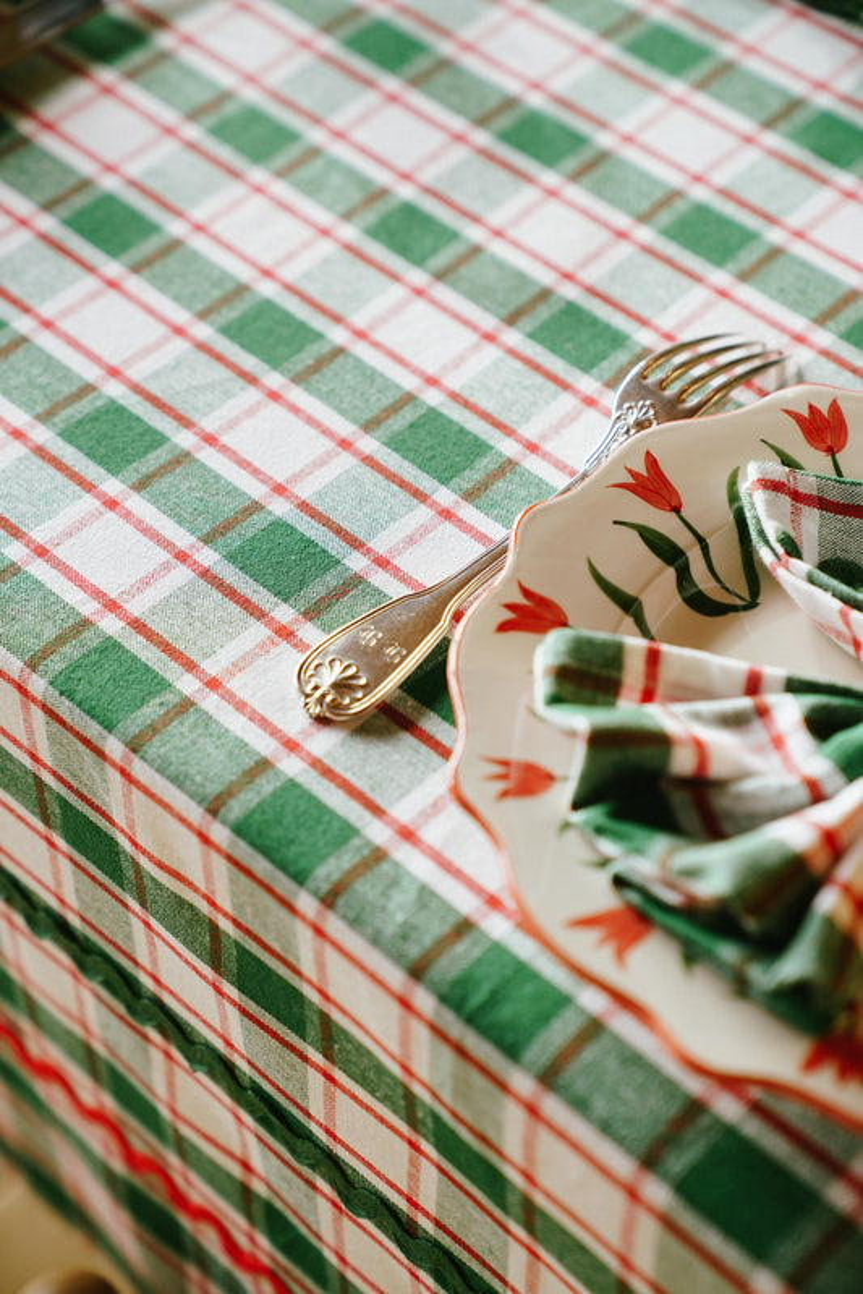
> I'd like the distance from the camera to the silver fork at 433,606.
24.2 inches
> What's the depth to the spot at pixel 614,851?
20.7 inches
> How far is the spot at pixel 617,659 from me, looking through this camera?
21.8 inches
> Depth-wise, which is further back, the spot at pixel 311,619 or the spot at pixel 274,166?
The spot at pixel 274,166
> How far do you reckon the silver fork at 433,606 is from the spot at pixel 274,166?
9.8 inches
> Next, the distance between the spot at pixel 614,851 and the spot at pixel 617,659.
2.2 inches
